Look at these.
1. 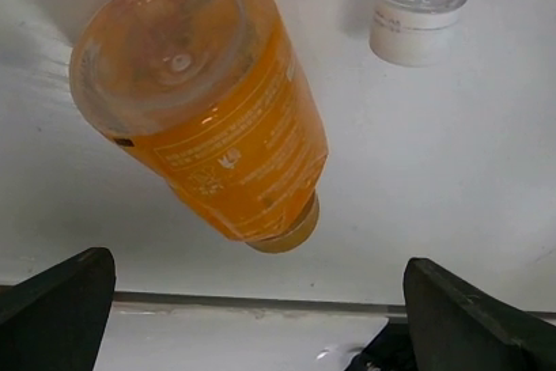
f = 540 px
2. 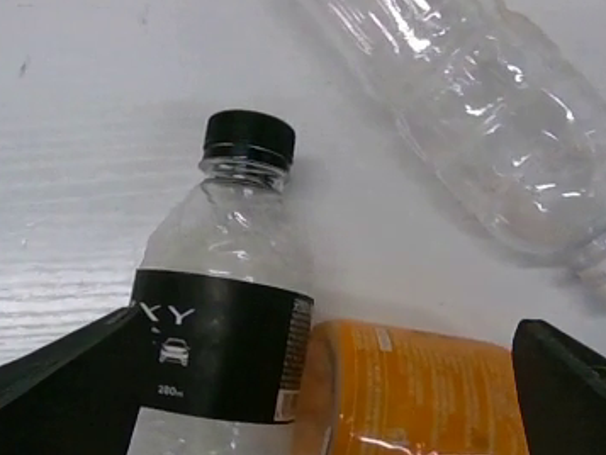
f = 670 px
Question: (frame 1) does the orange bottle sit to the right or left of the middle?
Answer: left

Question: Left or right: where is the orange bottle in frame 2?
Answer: right

